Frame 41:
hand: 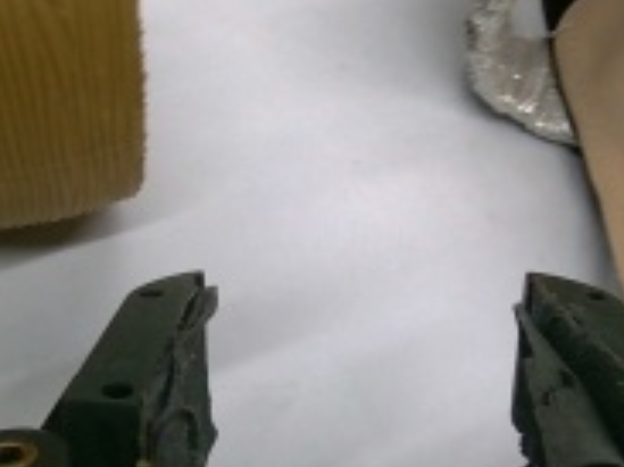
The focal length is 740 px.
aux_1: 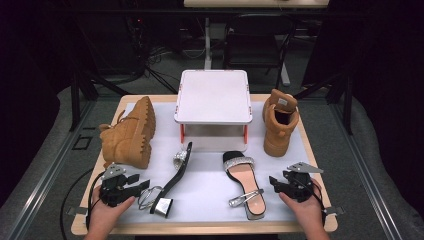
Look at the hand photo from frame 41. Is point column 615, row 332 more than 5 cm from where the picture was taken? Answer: Yes.
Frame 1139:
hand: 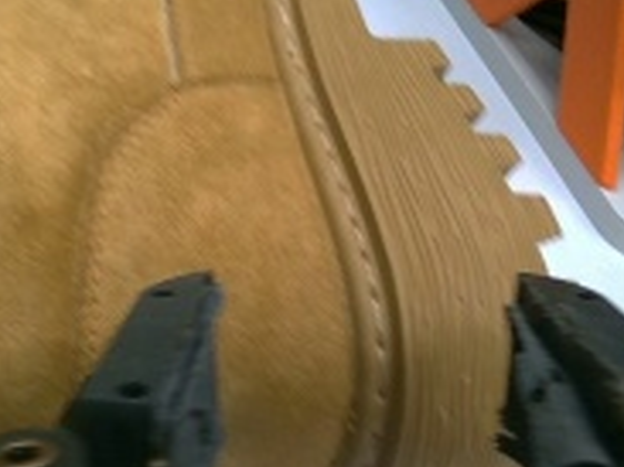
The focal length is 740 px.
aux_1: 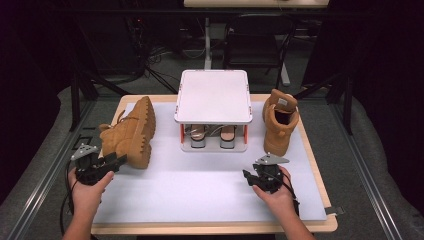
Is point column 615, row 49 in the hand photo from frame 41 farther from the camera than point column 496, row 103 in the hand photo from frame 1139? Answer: No.
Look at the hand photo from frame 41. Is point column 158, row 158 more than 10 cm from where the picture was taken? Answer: Yes.
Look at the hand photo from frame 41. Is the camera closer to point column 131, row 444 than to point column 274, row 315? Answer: Yes.
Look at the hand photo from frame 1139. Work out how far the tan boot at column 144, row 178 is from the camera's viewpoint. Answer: Around 13.6 cm.
